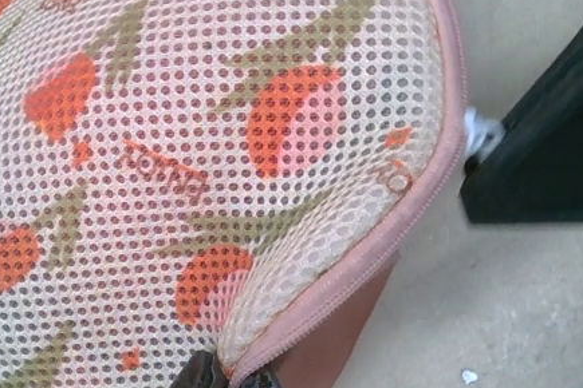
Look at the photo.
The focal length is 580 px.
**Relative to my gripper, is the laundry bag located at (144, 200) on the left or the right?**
left

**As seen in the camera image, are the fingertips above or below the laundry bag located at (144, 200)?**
below

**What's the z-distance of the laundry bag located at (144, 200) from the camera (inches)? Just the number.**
6.1

